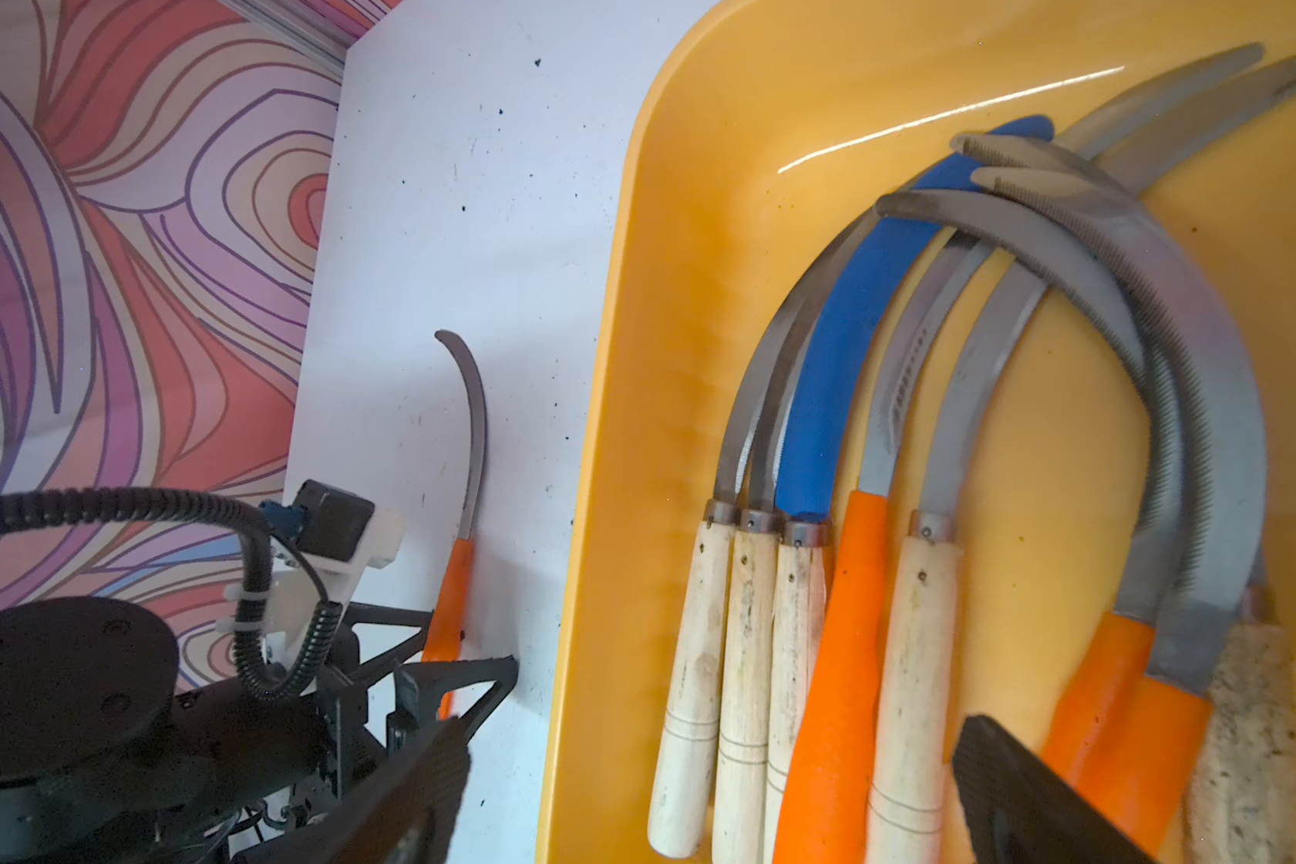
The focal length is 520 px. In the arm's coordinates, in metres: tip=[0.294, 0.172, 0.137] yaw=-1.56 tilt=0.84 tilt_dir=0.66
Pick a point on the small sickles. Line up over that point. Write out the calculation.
Small sickles: at (912, 632)
Where the gripper would land: (884, 659)
Error right in the picture ≈ 0.010 m
Error up in the picture ≈ 0.010 m
Picture right, in the arm's axes = (cos(yaw), sin(yaw)) = (cos(-1.56), sin(-1.56)) = (0.011, -1.000)
Picture up, in the arm's axes = (-sin(yaw), cos(yaw)) = (1.000, 0.011)
Move = error right × picture right + error up × picture up = 0.010 × (0.011, -1.000) + 0.010 × (1.000, 0.011) = (0.010, -0.010) m
New position = tip + move = (0.294, 0.172) + (0.010, -0.010) = (0.304, 0.162) m
Length of the move = √(0.010² + (-0.010)²) = 0.014 m
Already lined up (within 0.02 m)? 0.014 < 0.02, so yes
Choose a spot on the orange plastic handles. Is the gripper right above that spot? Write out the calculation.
Orange plastic handles: at (834, 710)
Where the gripper would land: (884, 659)
Error right in the picture ≈ -0.017 m
Error up in the picture ≈ -0.017 m
Picture right, in the arm's axes = (cos(yaw), sin(yaw)) = (cos(-1.56), sin(-1.56)) = (0.011, -1.000)
Picture up, in the arm's axes = (-sin(yaw), cos(yaw)) = (1.000, 0.011)
Move = error right × picture right + error up × picture up = -0.017 × (0.011, -1.000) + (-0.017) × (1.000, 0.011) = (-0.017, 0.017) m
New position = tip + move = (0.294, 0.172) + (-0.017, 0.017) = (0.277, 0.189) m
Length of the move = √((-0.017)² + 0.017²) = 0.024 m
Lined up (within 0.02 m)? 0.024 ≥ 0.02, so no
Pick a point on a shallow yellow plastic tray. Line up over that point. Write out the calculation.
Shallow yellow plastic tray: at (666, 327)
Where the gripper would land: (884, 659)
Error right in the picture ≈ -0.082 m
Error up in the picture ≈ 0.123 m
Picture right, in the arm's axes = (cos(yaw), sin(yaw)) = (cos(-1.56), sin(-1.56)) = (0.011, -1.000)
Picture up, in the arm's axes = (-sin(yaw), cos(yaw)) = (1.000, 0.011)
Move = error right × picture right + error up × picture up = -0.082 × (0.011, -1.000) + 0.123 × (1.000, 0.011) = (0.122, 0.083) m
New position = tip + move = (0.294, 0.172) + (0.122, 0.083) = (0.416, 0.255) m
Length of the move = √(0.122² + 0.083²) = 0.148 m
Already lined up (within 0.02 m)? 0.148 ≥ 0.02, so no
